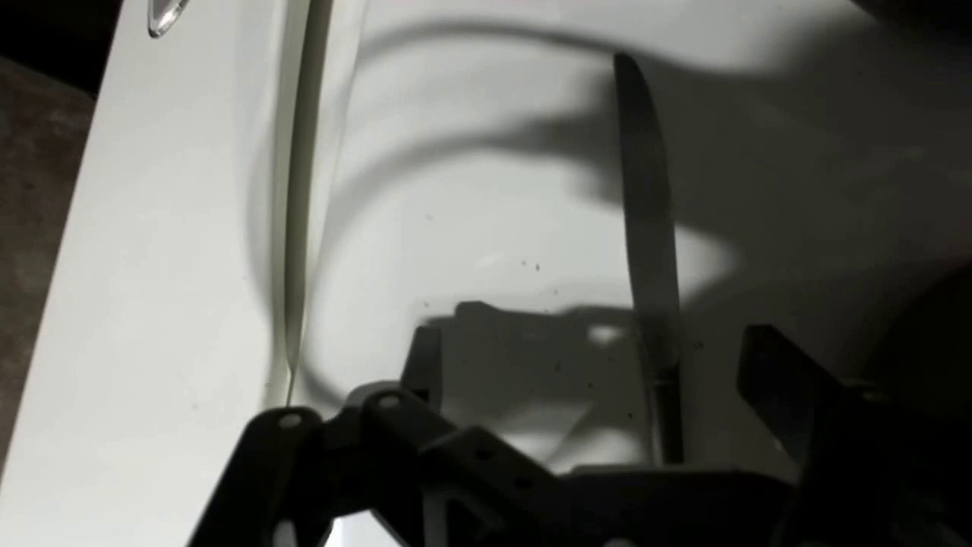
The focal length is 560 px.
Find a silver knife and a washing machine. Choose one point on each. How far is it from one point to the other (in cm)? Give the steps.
Silver knife: at (648, 212), depth ≈ 19.3 cm
Washing machine: at (189, 227), depth ≈ 20.8 cm
Difference across the image ≈ 16.7 cm
Depth difference = 20.8 - 19.3 = 1.5 cm
Total distance = √(difference across the image² + depth difference²) = √(16.7² + 1.5²) = 16.8 cm
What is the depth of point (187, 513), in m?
0.186
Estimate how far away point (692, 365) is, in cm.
18.9
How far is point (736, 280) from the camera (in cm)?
19.4
